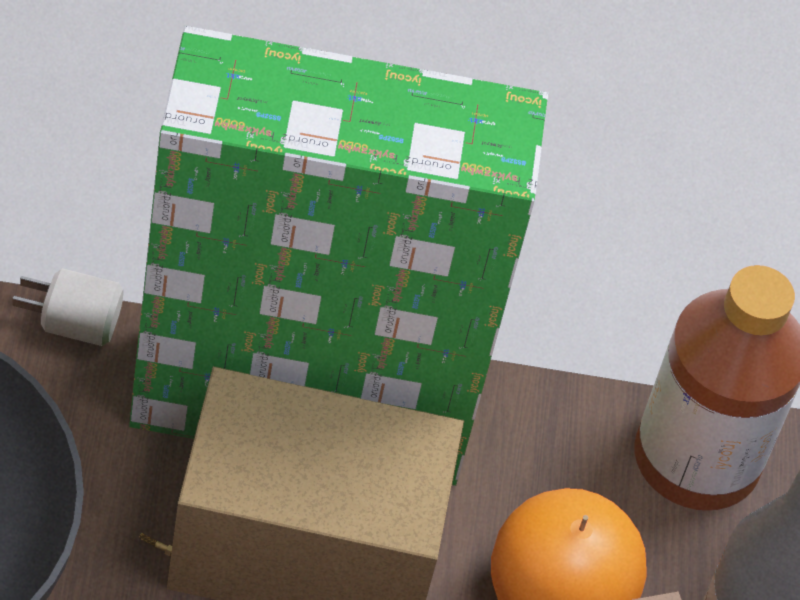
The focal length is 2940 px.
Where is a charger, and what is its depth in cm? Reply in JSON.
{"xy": [76, 305], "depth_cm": 141.6}
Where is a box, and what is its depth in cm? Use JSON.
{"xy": [331, 228], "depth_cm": 126.3}
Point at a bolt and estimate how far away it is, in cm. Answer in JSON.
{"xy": [157, 544], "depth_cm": 136.7}
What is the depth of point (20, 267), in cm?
233.5
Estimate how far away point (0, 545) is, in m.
1.348
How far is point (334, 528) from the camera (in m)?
1.299
